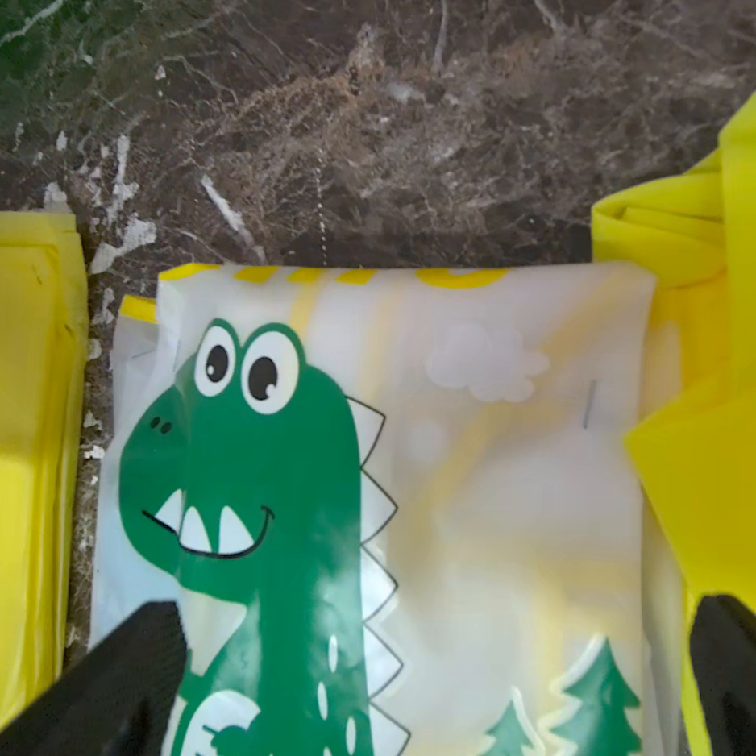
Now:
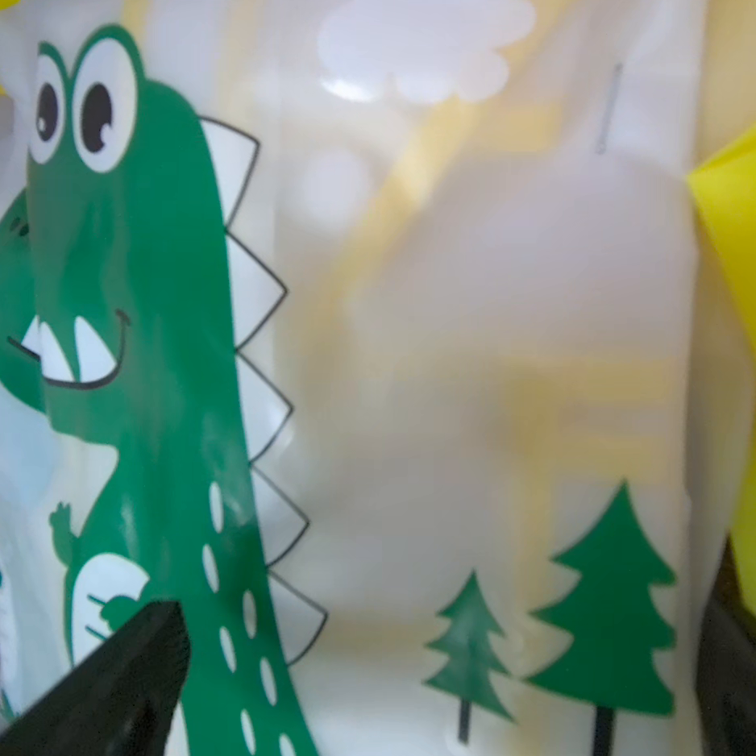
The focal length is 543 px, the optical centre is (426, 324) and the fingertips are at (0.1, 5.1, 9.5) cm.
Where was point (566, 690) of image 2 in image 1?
out of view
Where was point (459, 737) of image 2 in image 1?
out of view
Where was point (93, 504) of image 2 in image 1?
[219, 650]
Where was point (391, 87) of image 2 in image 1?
[467, 392]
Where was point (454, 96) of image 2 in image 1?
[503, 399]
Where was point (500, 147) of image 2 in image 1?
[528, 428]
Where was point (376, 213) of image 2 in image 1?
[453, 462]
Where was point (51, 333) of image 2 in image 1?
[198, 514]
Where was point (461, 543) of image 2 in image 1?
[503, 680]
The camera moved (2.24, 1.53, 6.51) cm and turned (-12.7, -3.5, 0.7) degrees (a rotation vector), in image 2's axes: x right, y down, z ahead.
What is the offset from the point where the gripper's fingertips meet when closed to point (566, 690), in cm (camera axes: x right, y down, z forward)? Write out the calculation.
Match in image 1: out of view, so can't triangulate
Depth ~ 8.5 cm
Right of the camera ~ 2.2 cm
Down from the camera ~ 5.4 cm
From the fingertips = (right, down, depth) - fingertips = (2.2, 5.4, 8.5) - (0.1, 5.1, 9.5) = (2.1, 0.3, -1.0) cm
Between the fingers? maybe
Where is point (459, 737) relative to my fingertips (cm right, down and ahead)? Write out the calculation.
Match in image 1: out of view, so can't triangulate
Depth ~ 9.1 cm
Right of the camera ~ 0.6 cm
Down from the camera ~ 6.5 cm
From the fingertips = (right, down, depth) - fingertips = (0.6, 6.5, 9.1) - (0.1, 5.1, 9.5) = (0.5, 1.4, -0.4) cm
Between the fingers? maybe
